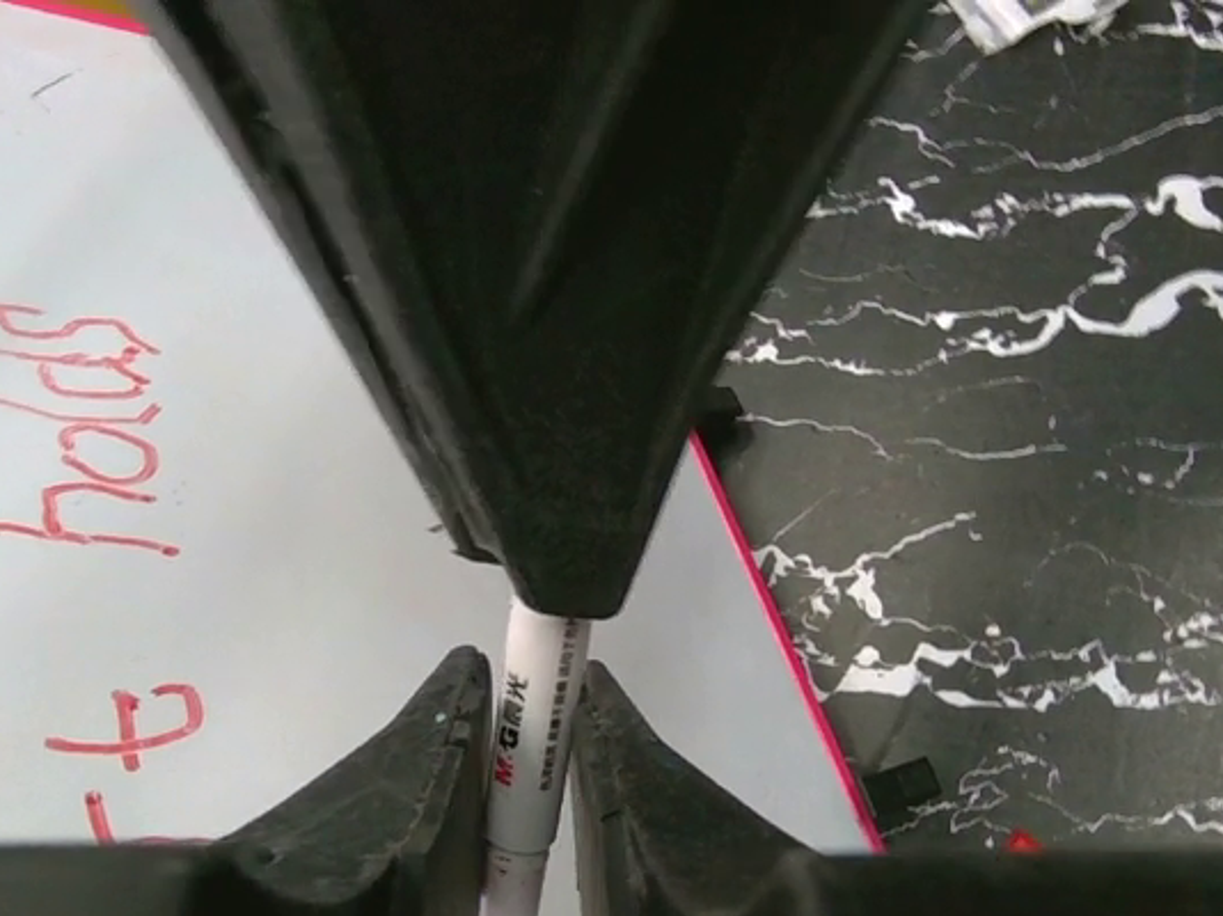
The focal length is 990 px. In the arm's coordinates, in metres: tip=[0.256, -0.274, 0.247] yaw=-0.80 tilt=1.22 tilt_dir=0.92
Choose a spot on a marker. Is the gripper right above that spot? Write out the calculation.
Marker: pixel (525, 779)
Going straight down, the gripper lands at: (778, 793)
Error right in the image ≈ 0.007 m (measured parallel to the ground, though from here the point appears left of the landing spot)
Error up in the image ≈ -0.017 m
Image right, in the arm's axes = (cos(yaw), sin(yaw)) = (cos(-0.80), sin(-0.80)) = (0.697, -0.717)
Image up, in the arm's axes = (-sin(yaw), cos(yaw)) = (0.717, 0.697)
Move = error right · image right + error up · image up = 0.007 · (0.697, -0.717) + (-0.017) · (0.717, 0.697) = (-0.007, -0.017) m
Goal = tip + move = (0.256, -0.274) + (-0.007, -0.017) = (0.249, -0.291) m
Length of the move = √((-0.007)² + (-0.017)²) = 0.018 m
Lined up (within 0.02 m)? 0.018 < 0.02, so yes
